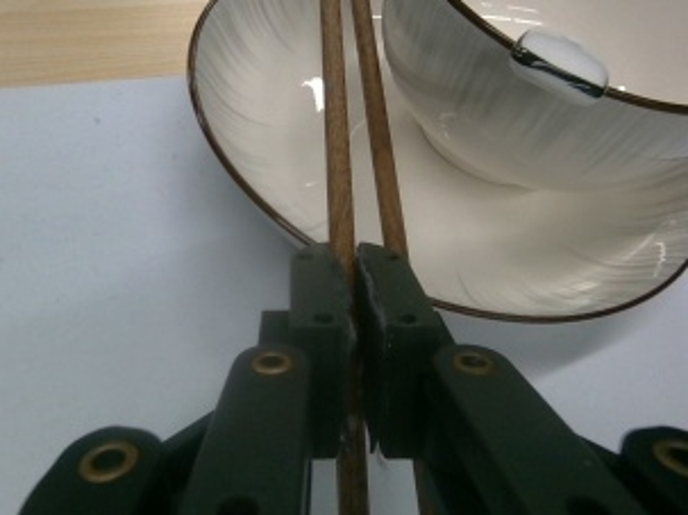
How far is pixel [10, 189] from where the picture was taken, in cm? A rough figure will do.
15 cm

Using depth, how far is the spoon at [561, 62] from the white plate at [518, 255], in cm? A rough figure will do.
9 cm

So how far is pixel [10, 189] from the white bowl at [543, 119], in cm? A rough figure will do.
16 cm

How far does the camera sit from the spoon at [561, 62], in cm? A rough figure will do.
9 cm

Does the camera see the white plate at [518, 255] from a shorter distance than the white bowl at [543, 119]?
No

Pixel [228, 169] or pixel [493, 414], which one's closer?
Pixel [493, 414]

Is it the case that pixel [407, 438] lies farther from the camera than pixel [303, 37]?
No

